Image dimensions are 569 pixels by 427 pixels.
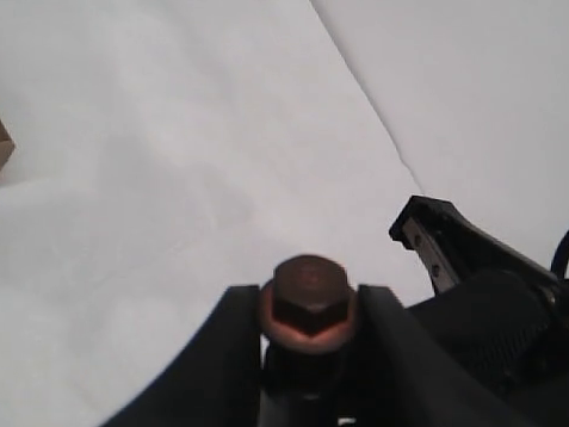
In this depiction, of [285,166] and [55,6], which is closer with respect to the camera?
[55,6]

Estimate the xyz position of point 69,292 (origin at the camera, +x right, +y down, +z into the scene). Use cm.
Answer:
(-14.9, 5.5, 42.1)

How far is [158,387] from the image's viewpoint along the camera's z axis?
81 mm

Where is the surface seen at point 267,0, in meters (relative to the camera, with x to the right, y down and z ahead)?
(-0.022, -0.274, 0.744)

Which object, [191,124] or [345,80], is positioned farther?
[345,80]

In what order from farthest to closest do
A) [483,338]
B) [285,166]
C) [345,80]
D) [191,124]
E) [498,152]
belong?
[345,80], [498,152], [285,166], [191,124], [483,338]

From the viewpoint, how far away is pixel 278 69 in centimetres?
69.6

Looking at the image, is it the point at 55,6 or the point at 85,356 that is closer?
the point at 85,356

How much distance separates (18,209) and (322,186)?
1.086ft

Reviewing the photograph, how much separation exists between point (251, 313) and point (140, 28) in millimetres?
526

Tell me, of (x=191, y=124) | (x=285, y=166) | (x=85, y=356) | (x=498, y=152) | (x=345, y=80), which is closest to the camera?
(x=85, y=356)

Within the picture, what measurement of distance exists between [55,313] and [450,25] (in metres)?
0.54

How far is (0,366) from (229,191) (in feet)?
0.82

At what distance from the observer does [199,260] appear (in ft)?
1.66

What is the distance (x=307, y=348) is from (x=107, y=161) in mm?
415

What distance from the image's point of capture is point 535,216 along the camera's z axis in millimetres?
707

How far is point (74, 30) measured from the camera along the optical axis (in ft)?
1.70

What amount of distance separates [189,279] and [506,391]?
0.35m

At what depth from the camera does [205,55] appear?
62.0cm

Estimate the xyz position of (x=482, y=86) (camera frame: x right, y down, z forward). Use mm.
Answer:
(238, -153, 695)

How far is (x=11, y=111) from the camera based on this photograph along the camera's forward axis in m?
0.45

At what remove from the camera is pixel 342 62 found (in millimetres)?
805

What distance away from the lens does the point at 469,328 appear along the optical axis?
16.2 centimetres
